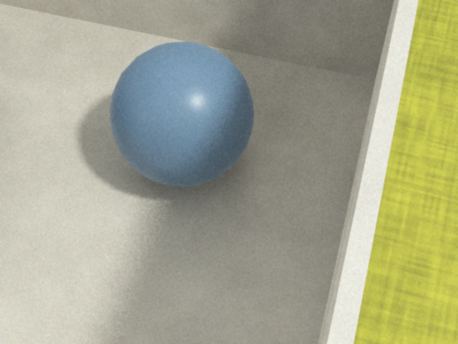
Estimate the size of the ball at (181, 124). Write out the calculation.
Physical span ≈ 6.4 cm
Endpoints: (181, 41), (181, 185)
Span in pixels = 185 − 41 = 144 px
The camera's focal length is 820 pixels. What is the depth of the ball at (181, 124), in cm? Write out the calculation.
Depth = focal length × physical span / span in pixels = 820 × 6.4 / 144 = 36.4 cm
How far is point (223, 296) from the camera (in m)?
0.36
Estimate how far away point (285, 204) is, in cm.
39.1
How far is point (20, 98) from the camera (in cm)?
42.9
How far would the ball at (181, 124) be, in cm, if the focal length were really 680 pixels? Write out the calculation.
Depth = focal length × physical span / span in pixels = 680 × 6.4 / 144 = 30.2 cm
